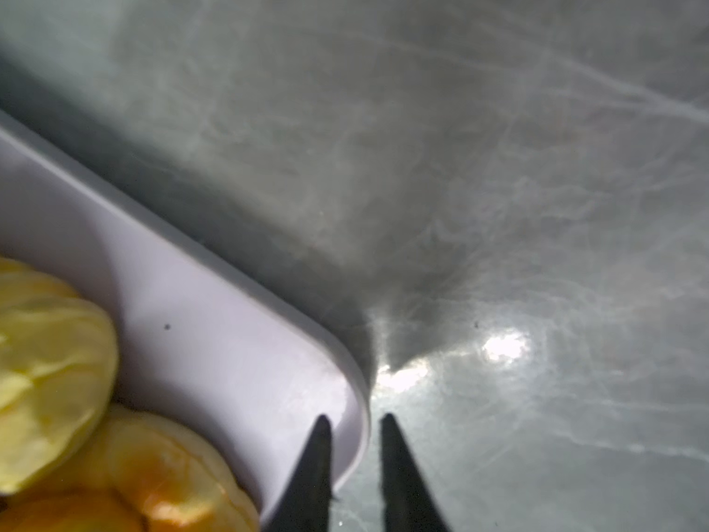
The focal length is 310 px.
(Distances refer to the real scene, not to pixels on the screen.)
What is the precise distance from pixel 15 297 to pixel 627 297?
0.174 meters

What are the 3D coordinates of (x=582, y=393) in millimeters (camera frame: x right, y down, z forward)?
(72, 37, 101)

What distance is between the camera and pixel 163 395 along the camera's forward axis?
0.411 feet

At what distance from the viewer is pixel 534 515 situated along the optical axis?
0.122 meters

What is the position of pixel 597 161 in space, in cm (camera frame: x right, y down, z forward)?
(6.1, -2.5, 7.9)

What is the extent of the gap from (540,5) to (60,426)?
0.541ft

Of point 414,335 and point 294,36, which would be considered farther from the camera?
point 414,335

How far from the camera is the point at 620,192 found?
80 mm

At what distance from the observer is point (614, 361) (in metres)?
0.096

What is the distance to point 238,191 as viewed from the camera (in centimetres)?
9.5

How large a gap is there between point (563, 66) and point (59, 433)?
16.5cm

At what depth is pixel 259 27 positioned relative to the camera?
79 millimetres

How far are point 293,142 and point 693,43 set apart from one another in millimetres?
95

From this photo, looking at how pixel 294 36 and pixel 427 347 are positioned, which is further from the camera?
pixel 427 347

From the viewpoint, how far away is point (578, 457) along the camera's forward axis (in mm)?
110

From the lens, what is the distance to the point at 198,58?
0.274 ft

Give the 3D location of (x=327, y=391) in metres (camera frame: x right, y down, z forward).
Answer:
(-0.009, 0.041, 0.113)

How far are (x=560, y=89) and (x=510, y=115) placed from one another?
0.47 inches

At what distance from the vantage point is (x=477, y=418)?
11.1 cm

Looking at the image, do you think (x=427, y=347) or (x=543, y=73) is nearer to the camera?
(x=543, y=73)

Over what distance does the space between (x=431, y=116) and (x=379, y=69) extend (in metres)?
0.017
